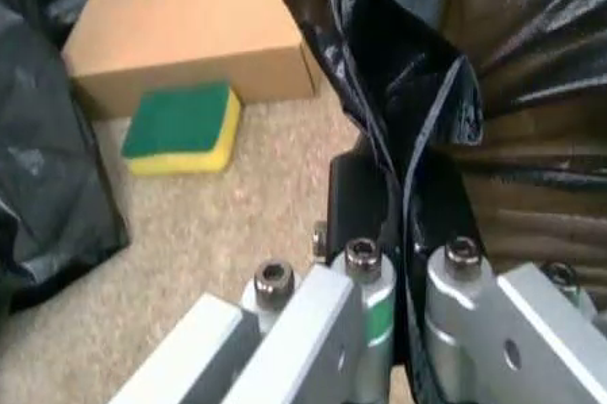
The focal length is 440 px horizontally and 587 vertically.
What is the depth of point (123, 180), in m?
0.443
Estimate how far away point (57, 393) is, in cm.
34.2
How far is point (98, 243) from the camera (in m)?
0.391
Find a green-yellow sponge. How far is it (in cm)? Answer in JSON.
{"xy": [183, 124], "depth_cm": 43.3}
